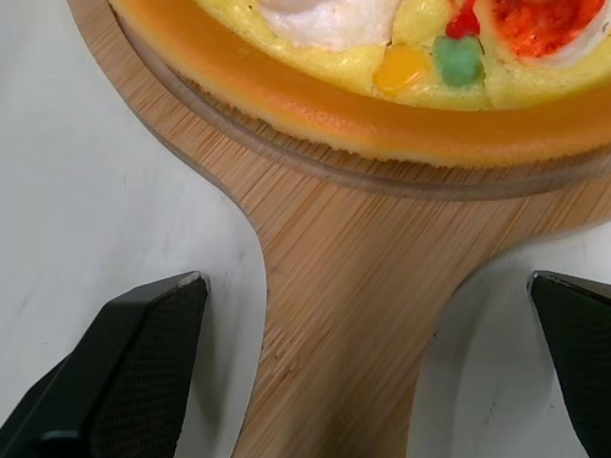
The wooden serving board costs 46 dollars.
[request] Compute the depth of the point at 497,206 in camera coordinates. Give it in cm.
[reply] The point at 497,206 sits about 10 cm away.
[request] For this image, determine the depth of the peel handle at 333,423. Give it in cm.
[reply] I'd estimate 9 cm.
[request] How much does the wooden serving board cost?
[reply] 46 dollars
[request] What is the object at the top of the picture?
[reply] A toy pizza
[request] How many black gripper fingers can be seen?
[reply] There are two black gripper fingers.
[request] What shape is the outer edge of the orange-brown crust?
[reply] Round and curved
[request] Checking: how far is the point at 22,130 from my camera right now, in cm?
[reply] The depth is 12 cm.
